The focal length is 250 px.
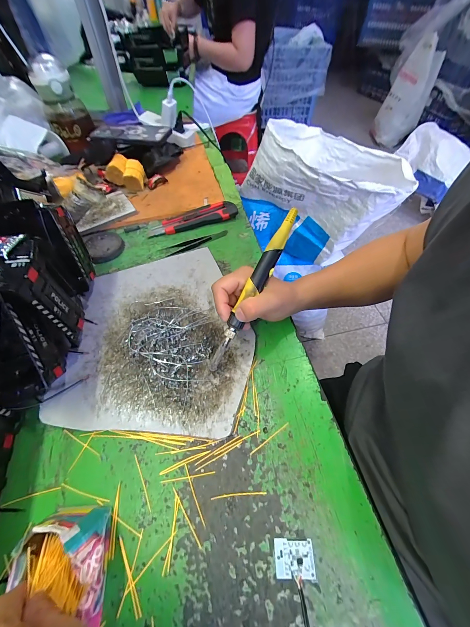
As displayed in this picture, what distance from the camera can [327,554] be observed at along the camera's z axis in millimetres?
214

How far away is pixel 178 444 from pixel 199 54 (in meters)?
1.718

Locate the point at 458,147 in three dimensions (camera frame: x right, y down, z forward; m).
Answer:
(1.300, -0.963, 1.468)

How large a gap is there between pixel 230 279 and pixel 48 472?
0.880 feet

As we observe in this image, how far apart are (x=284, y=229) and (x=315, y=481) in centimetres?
25.7

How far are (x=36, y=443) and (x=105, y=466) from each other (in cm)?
8.4

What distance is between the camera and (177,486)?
24.3 centimetres

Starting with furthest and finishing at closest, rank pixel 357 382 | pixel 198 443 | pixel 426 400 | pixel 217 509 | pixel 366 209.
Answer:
pixel 366 209 > pixel 357 382 > pixel 198 443 > pixel 217 509 > pixel 426 400

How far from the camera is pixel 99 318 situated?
13.55 inches

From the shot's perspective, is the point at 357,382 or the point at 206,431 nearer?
the point at 206,431

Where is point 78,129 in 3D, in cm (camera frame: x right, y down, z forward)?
(-35.0, -41.3, 56.7)

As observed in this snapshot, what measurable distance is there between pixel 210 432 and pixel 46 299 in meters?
0.212

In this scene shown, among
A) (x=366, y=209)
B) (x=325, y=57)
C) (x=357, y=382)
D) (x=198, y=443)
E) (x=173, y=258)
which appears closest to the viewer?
(x=198, y=443)

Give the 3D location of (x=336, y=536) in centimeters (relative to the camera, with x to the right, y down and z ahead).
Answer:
(8.9, 19.5, 22.2)

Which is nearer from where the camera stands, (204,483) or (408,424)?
(408,424)

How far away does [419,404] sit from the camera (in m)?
0.188

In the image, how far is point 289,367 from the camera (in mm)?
312

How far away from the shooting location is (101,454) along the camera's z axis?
0.260 meters

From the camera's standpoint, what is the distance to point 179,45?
0.941 meters

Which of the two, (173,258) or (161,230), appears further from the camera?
(161,230)

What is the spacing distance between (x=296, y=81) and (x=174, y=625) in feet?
8.431

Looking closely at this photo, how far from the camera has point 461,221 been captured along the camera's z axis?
20.7 cm

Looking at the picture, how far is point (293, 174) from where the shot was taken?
2.021 feet
